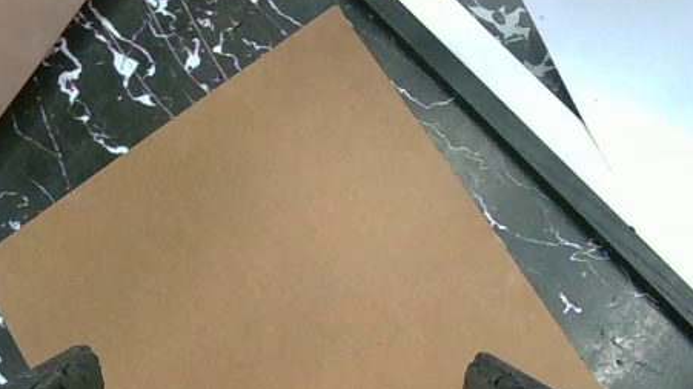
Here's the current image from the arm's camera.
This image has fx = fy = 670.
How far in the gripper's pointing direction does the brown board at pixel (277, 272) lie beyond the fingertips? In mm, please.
192mm forward.

